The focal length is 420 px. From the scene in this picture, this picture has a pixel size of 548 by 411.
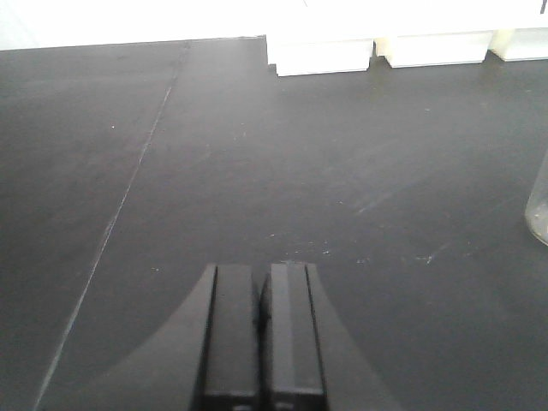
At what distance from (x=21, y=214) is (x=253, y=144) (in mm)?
220

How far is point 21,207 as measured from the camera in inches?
14.82

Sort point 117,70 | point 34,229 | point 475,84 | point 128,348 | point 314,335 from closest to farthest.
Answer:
point 314,335
point 128,348
point 34,229
point 475,84
point 117,70

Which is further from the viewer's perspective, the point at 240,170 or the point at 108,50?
the point at 108,50

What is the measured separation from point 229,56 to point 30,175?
1.216 ft

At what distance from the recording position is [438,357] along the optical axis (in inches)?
9.13

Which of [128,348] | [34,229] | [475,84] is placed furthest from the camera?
[475,84]

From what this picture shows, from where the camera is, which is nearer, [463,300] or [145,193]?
[463,300]

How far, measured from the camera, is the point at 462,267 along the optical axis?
286 mm

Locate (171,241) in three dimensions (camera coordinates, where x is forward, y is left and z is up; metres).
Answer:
(0.324, 0.071, -0.042)

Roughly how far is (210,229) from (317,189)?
100 millimetres

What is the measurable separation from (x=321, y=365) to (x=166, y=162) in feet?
1.208

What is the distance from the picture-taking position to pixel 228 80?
0.593 meters

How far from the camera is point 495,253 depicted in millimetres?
298

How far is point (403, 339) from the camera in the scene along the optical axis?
24.2cm

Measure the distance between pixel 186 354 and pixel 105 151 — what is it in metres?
0.410

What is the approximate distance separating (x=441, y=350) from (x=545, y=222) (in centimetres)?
14.5

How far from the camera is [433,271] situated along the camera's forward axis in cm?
28.1

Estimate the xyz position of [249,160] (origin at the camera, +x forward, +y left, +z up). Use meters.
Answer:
(0.412, 0.014, 0.026)

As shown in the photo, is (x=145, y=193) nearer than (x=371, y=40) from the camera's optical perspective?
Yes

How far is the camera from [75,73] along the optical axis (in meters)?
0.657

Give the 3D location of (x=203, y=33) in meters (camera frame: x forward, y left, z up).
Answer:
(0.784, 0.112, 0.283)

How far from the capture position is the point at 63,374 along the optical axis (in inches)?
9.42
